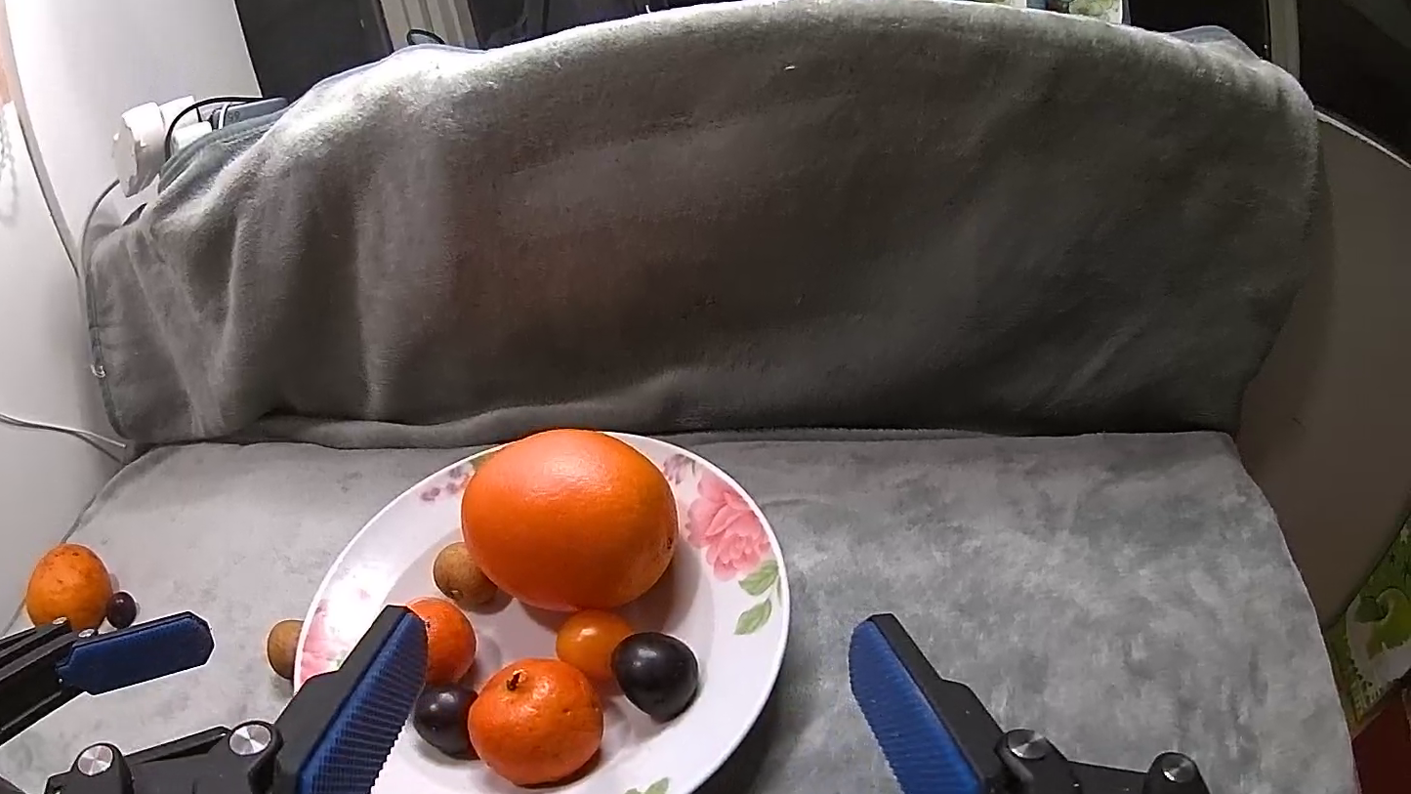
Question: Bucketing x into two bins where bin 0 is the left half, which does the brown round fruit at (459, 577) fall in, column 1 or column 0?
Answer: Column 0.

Question: If the brown round fruit at (459, 577) were pushed directly toward the centre of the photo, which way would it move in the image, right or left?
Answer: Right.

